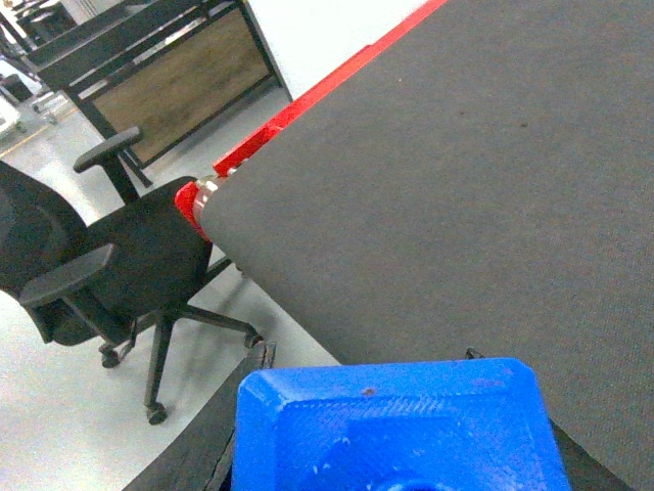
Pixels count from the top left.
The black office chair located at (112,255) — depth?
87.4 cm or so.
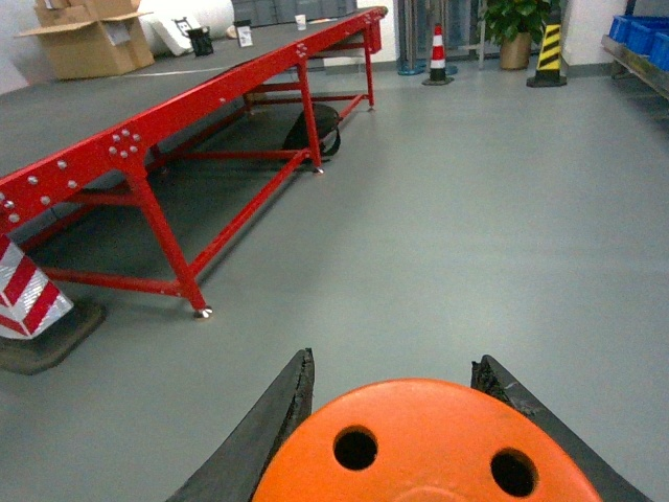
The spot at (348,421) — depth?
6.6 cm or so.
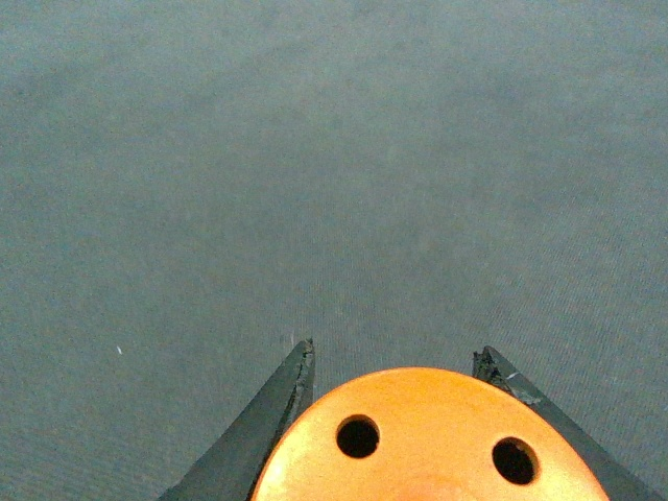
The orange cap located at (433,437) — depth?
6.2 cm or so.
